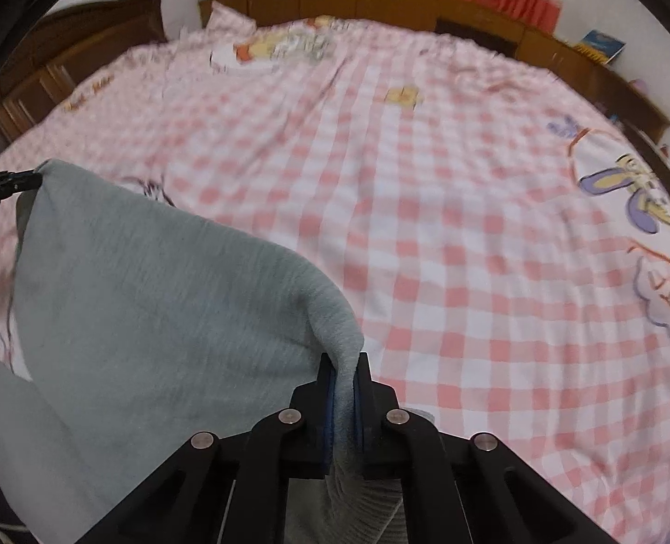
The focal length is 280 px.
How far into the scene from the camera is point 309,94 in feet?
1.044

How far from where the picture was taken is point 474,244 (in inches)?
8.09

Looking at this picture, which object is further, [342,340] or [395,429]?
[342,340]

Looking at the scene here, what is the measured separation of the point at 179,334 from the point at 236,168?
174 millimetres

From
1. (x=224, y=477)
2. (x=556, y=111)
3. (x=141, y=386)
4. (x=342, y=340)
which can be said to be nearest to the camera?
(x=224, y=477)

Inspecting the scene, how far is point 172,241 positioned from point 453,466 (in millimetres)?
201

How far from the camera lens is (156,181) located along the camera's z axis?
0.869 ft

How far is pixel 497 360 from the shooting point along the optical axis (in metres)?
0.162

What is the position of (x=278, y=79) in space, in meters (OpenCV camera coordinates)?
(-0.089, -0.292, 0.352)

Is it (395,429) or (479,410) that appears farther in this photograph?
(479,410)

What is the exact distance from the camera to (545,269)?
19.2cm

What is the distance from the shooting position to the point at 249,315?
0.485ft

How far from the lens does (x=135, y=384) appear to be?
0.441 feet

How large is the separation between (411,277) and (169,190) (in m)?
0.243

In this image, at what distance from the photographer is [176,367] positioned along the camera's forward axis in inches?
5.48

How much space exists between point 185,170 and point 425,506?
0.310 m

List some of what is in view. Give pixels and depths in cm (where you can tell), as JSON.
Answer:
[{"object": "dark wooden cabinet", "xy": [71, 81]}, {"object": "pants", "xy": [153, 301], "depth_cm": 15.3}, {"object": "blue book", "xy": [601, 43]}]

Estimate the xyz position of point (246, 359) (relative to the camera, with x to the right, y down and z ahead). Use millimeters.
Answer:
(-46, 45, 138)
